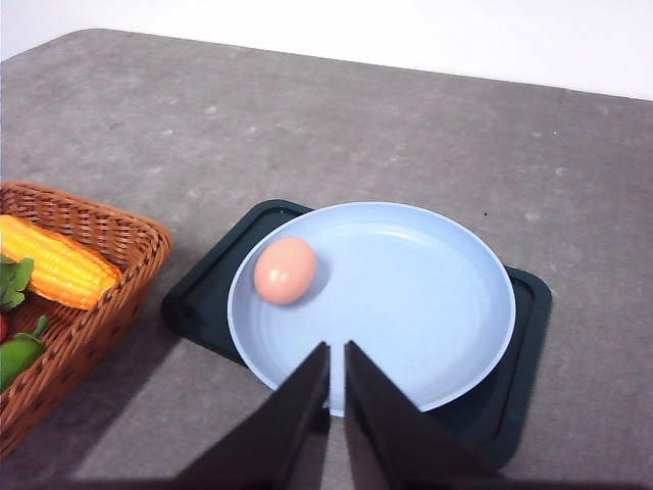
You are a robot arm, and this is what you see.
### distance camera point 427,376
It's about 0.302 metres away.

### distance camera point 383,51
It's about 0.681 metres away.

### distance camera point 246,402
It's about 0.303 metres away.

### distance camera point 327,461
It's about 0.274 metres away.

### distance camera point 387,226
It's about 0.395 metres away.

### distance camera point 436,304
It's about 0.343 metres away.

